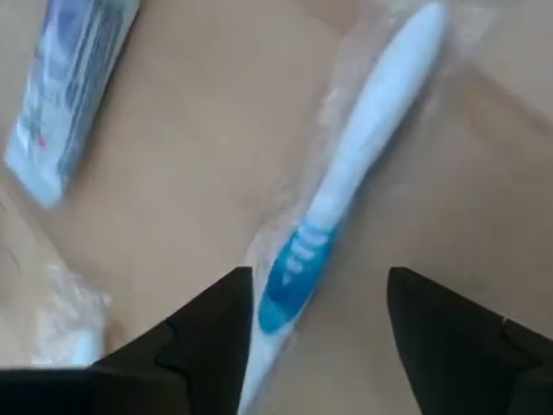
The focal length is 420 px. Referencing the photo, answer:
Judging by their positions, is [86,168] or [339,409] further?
[86,168]

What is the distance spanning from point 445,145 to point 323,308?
5.5 centimetres

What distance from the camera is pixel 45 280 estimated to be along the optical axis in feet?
0.56

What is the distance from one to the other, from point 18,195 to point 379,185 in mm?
149

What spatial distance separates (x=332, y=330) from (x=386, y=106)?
0.203 ft

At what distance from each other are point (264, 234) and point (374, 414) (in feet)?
0.19

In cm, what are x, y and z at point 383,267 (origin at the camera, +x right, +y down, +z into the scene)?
(2.9, 1.6, 11.2)

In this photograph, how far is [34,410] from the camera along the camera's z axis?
35mm

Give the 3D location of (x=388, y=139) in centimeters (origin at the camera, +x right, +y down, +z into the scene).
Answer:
(2.8, -1.7, 10.6)

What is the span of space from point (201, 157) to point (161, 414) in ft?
0.32

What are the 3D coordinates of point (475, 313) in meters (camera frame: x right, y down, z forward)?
(0.036, 0.019, 0.075)

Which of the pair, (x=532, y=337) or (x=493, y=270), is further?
(x=493, y=270)

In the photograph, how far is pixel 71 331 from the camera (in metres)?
0.16

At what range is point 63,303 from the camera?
0.540ft

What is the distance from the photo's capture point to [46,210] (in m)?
0.17

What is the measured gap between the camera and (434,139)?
10.8cm

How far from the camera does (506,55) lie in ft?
0.33

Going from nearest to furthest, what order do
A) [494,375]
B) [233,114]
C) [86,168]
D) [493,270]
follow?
[494,375] < [493,270] < [233,114] < [86,168]

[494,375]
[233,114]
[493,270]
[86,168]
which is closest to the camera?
[494,375]

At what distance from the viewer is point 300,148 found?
0.12 m

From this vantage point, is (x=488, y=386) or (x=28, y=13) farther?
(x=28, y=13)

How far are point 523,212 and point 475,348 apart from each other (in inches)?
1.90

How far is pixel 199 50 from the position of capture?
13.9cm
